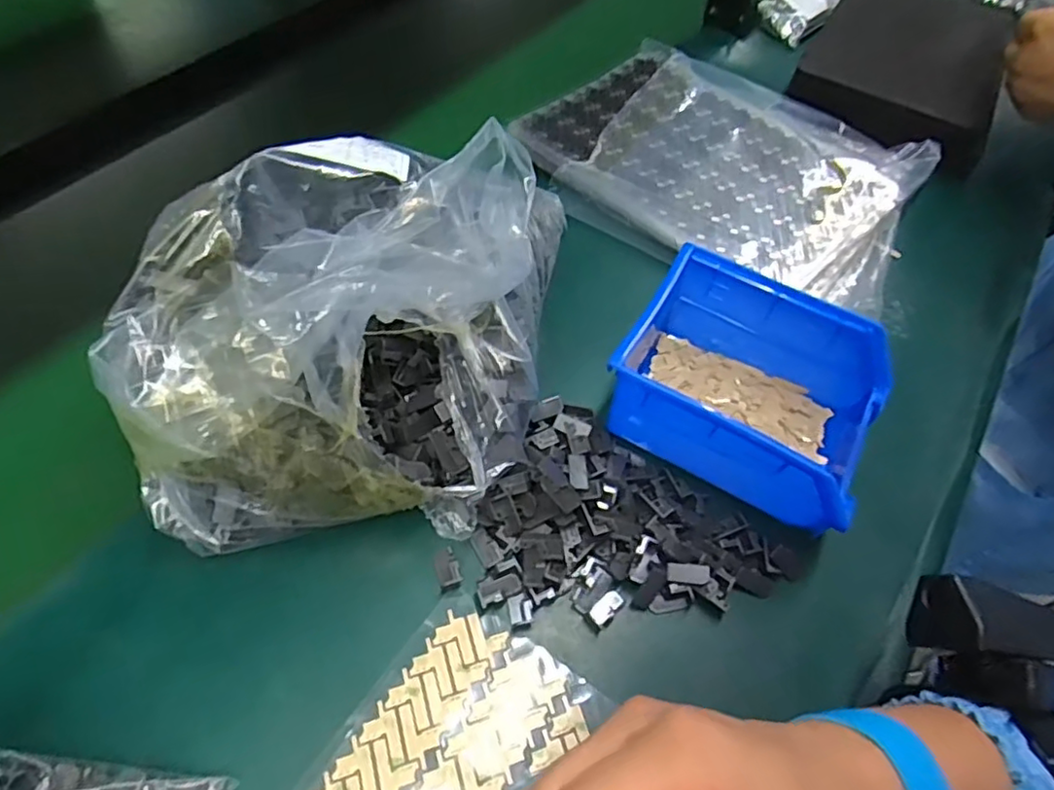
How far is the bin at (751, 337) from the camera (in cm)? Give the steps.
Edges: (610, 356), (858, 463)
True size ≈ 15.0 cm
Size in the image = sqrt((858 - 610)^2 + (463 - 356)^2) = 270 px
Focal length ≈ 640 px
Depth = focal length * true size / size in the image = 640 * 15.0 / 270 = 35.6 cm
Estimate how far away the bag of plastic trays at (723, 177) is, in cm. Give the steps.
Edges: (508, 126), (889, 265)
True size ≈ 32.1 cm
Size in the image = sqrt((889 - 508)^2 + (265 - 126)^2) = 406 px
Depth = focal length * true size / size in the image = 640 * 32.1 / 406 = 50.6 cm
